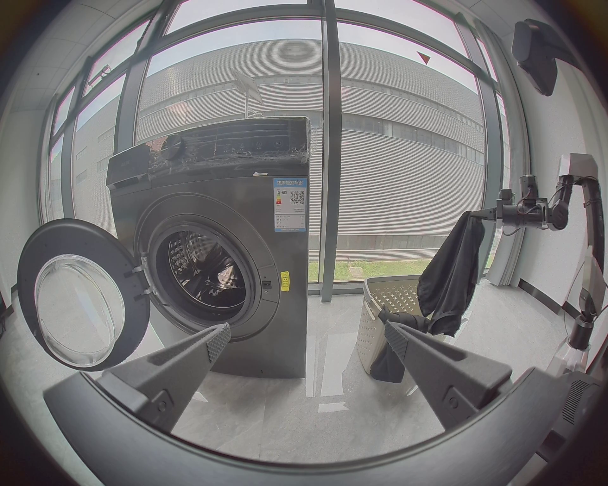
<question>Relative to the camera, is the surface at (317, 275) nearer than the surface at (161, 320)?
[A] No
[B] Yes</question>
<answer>A</answer>
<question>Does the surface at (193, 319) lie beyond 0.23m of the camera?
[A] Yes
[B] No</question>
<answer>A</answer>
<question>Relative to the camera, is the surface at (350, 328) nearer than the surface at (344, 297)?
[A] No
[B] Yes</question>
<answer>B</answer>
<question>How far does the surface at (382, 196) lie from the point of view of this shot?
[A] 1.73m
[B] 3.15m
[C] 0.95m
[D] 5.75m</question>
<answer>C</answer>
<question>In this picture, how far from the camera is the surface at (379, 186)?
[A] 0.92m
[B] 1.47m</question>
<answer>A</answer>
